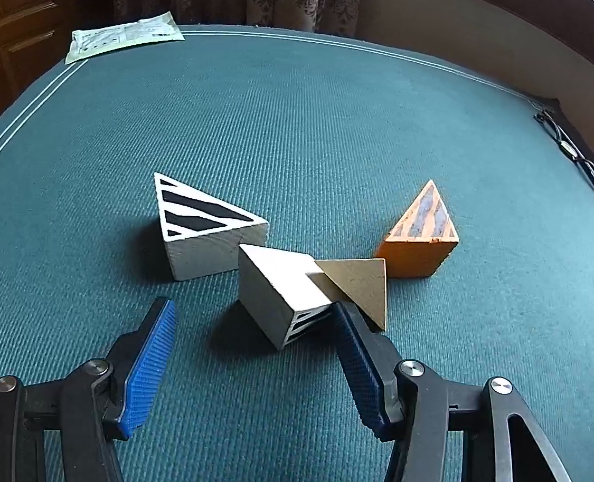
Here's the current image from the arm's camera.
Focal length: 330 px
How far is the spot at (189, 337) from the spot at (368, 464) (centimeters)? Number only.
8.8
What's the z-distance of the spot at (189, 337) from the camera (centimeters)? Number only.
12.1
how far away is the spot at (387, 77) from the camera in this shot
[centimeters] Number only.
30.3
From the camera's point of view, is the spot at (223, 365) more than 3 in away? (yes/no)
Yes.
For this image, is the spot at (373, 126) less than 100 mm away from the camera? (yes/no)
No.
